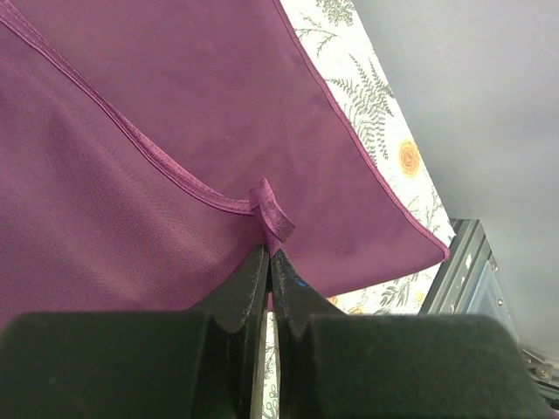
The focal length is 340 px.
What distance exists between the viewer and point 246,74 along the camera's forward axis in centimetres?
22.0

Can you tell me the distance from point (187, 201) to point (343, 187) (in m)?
0.141

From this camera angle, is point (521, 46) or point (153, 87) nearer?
point (153, 87)

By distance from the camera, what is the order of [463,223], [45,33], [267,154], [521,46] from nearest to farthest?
[45,33], [267,154], [521,46], [463,223]

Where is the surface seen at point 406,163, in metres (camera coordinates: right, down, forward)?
(0.133, -0.049, 0.339)

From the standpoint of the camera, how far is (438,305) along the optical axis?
1.223ft

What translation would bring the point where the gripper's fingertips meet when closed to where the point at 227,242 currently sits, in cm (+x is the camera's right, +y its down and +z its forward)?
(-2.2, -0.3, 2.6)

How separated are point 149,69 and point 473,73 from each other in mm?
297

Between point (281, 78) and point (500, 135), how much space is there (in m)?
0.251

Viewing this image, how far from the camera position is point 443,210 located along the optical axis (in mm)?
383

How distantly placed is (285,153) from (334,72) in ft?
0.302

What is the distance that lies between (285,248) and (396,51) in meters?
0.248

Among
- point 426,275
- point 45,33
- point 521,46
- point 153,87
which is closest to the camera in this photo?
point 45,33

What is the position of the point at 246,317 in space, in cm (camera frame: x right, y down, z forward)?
(-0.6, 2.2, 7.3)

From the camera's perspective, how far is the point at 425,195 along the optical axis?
1.184ft

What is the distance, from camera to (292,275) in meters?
0.107

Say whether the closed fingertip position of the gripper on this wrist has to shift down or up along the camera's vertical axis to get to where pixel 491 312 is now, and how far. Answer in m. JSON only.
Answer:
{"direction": "down", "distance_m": 0.116}

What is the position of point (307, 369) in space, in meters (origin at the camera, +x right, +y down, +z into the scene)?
(0.004, 0.017, 0.037)

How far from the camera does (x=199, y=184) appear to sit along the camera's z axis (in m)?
0.191

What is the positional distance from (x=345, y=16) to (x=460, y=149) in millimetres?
198

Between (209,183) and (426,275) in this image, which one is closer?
(209,183)

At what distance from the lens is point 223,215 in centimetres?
17.7

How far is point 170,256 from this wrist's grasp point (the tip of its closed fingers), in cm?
5.5

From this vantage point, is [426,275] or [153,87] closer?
[153,87]

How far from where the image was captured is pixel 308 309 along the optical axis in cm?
8.0

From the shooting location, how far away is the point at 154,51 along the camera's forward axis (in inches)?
7.21

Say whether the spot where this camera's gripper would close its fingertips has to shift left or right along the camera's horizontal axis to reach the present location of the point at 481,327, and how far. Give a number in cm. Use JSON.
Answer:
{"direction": "right", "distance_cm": 2.2}
